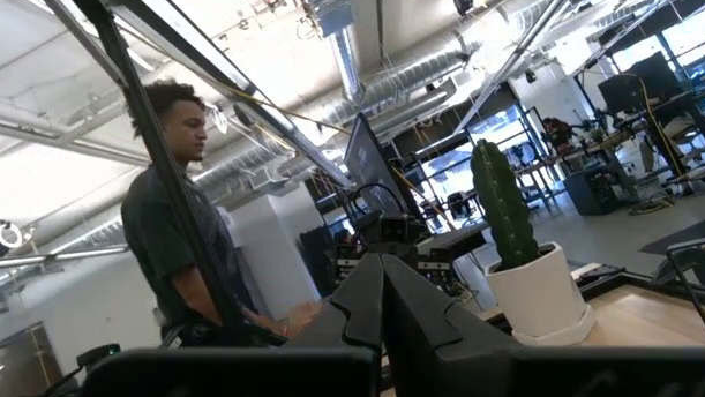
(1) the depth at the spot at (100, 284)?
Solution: approx. 5.006 meters
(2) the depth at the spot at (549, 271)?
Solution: approx. 0.584 meters
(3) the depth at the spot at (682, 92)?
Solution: approx. 3.881 meters
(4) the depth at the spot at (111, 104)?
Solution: approx. 3.097 meters
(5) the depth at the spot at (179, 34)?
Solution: approx. 1.661 meters
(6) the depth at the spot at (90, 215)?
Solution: approx. 4.731 meters
